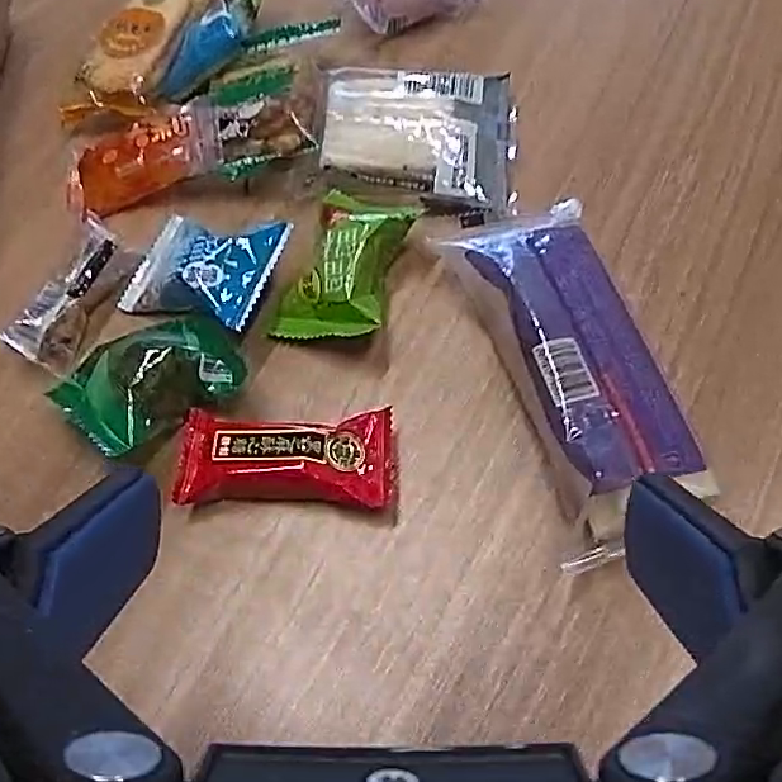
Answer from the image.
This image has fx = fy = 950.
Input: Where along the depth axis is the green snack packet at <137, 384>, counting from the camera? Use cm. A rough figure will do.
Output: 30
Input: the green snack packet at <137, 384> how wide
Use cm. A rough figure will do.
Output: 4
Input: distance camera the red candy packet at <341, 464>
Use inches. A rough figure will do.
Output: 12
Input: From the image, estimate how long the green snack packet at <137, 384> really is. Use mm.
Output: 63
